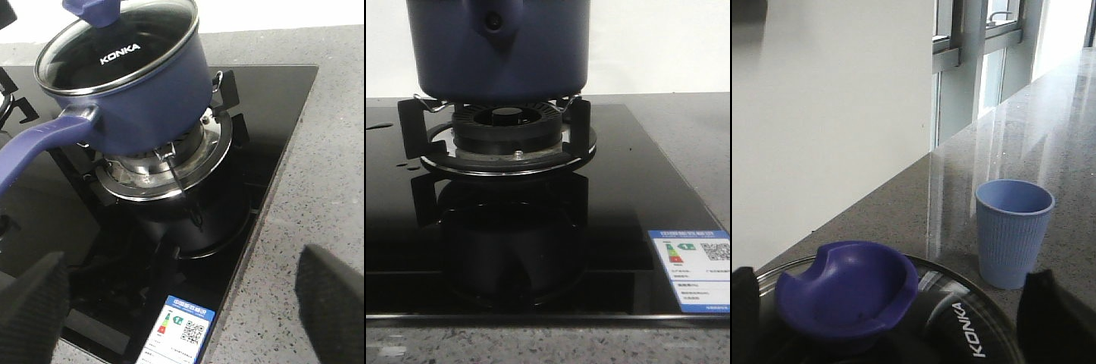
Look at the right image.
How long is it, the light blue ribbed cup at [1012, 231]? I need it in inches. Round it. Roughly 5 in.
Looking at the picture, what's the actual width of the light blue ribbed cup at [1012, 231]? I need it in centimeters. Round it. Looks like 7 cm.
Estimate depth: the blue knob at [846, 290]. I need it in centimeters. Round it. 18 cm.
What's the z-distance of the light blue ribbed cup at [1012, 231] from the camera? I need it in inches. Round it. About 17 in.
